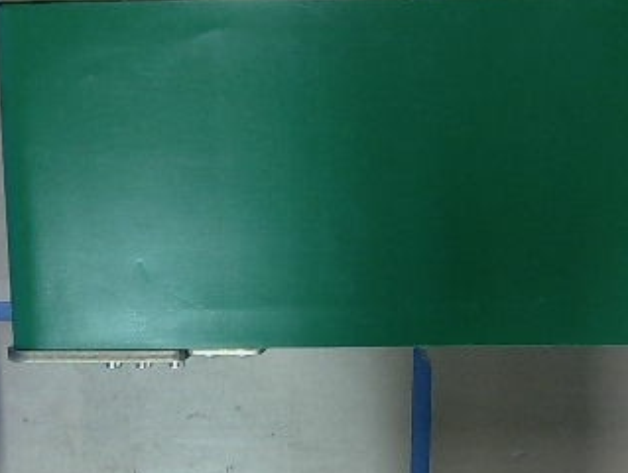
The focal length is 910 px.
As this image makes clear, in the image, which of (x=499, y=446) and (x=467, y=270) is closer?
(x=467, y=270)

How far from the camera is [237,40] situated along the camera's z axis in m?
0.398

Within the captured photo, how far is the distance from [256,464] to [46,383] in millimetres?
118

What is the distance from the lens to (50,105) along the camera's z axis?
40.4 centimetres

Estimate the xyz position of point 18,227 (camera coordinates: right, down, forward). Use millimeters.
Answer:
(-129, -4, 407)

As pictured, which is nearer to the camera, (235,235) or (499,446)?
(235,235)

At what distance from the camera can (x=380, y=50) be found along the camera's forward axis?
395mm

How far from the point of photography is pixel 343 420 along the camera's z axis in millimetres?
471

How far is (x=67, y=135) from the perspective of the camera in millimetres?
404

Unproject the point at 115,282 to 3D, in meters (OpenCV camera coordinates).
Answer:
(-0.087, 0.021, 0.405)

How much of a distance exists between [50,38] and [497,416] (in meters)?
0.281

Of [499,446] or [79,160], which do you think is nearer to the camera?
[79,160]

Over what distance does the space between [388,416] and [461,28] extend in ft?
0.653

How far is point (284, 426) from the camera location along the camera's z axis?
0.473 metres

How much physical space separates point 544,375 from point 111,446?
0.753 ft

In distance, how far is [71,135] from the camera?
15.92 inches

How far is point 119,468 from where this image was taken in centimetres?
47.9

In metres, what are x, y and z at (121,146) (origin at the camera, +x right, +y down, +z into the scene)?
(-0.083, -0.038, 0.404)

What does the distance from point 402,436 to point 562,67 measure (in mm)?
202

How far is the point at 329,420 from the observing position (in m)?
0.472
